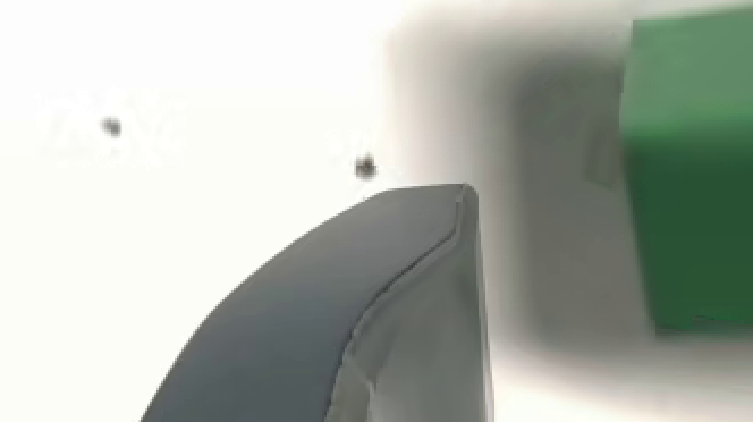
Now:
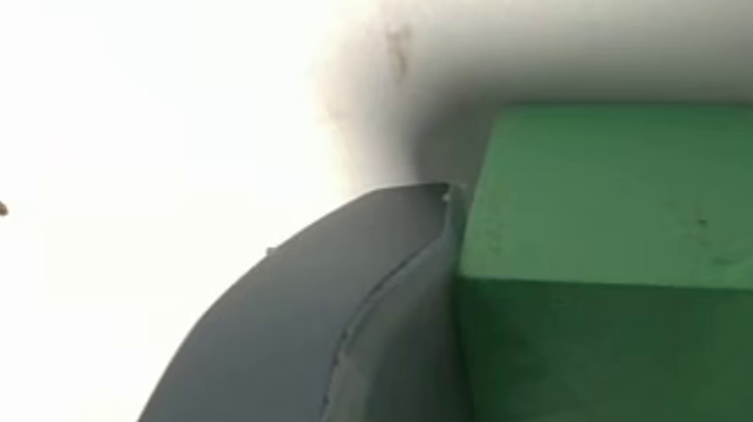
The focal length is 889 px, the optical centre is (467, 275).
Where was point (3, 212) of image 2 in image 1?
[120, 134]
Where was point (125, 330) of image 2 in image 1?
[215, 251]
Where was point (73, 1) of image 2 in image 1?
out of view
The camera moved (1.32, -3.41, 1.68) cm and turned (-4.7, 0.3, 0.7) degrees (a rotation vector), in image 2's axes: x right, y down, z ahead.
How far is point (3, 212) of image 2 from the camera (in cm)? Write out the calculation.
Match in image 1: (120, 134)
Lens distortion: small
Without the rotation = (120, 134) rotated by (4.7, -0.3, -0.7) degrees = (107, 62)
Shift in y = 62 - 212 = -150 px
Pixels from centre = 62 - 275 = -213 px
Depth = (focal length * move down - pixels from centre * move ahead) / shift = (889 * (-3.41) - (-213) * 1.68) / (-150) = (-3031.49 - (-357.84)) / (-150) = -2673.65 / (-150) = 17.8 cm
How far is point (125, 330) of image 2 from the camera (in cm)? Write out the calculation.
Match in image 1: (215, 251)
Lens distortion: small
Without the rotation = (215, 251) rotated by (4.7, -0.3, -0.7) degrees = (208, 181)
Shift in y = 181 - 330 = -149 px
Pixels from centre = 181 - 275 = -94 px
Depth = (focal length * move down - pixels from centre * move ahead) / shift = (889 * (-3.41) - (-94) * 1.68) / (-149) = (-3031.49 - (-157.92)) / (-149) = -2873.57 / (-149) = 19.3 cm
